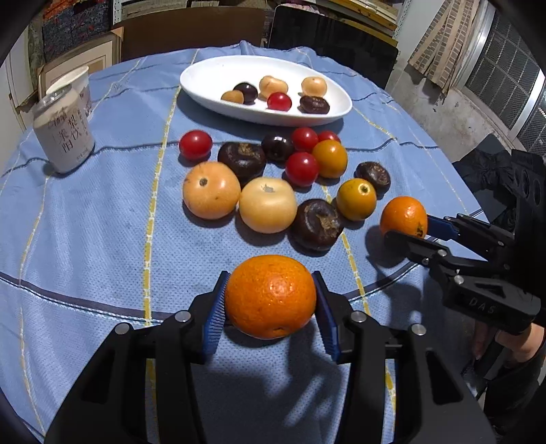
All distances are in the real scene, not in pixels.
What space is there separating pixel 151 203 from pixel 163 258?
5.1cm

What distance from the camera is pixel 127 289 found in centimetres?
11.5

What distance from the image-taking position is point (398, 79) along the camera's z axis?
1.143m

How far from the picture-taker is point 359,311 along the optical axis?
0.077 m

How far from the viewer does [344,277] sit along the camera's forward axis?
0.498 ft

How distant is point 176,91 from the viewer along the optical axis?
0.255 meters

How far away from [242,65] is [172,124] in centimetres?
21.8

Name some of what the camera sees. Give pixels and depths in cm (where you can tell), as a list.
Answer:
- paper cup (73, 85)
- drink can (63, 135)
- white oval plate (212, 73): 27.7 cm

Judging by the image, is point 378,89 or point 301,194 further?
point 378,89

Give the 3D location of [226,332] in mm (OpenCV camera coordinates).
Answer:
(-27, 67, 117)

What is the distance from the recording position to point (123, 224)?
13.7 centimetres

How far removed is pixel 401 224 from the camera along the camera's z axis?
136 mm

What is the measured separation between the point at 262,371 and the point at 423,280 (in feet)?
0.557

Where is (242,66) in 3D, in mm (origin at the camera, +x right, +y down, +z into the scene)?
(-51, -295, 308)

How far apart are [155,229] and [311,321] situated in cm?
13.1

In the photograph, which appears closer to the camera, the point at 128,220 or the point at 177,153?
the point at 128,220

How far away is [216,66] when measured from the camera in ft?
0.932

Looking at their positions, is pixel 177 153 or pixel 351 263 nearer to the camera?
pixel 351 263
